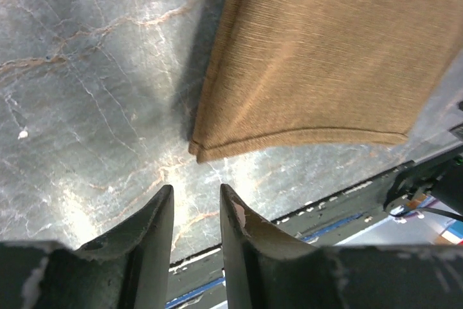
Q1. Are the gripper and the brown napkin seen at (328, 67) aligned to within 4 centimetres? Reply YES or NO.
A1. NO

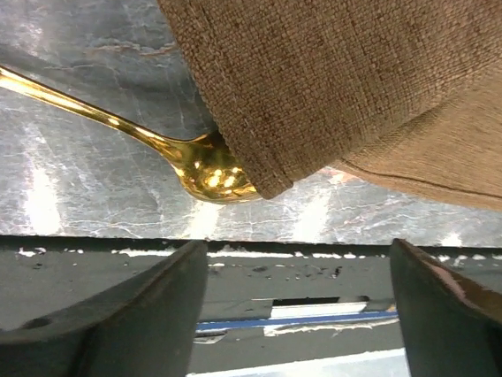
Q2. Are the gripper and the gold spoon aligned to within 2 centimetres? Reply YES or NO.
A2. NO

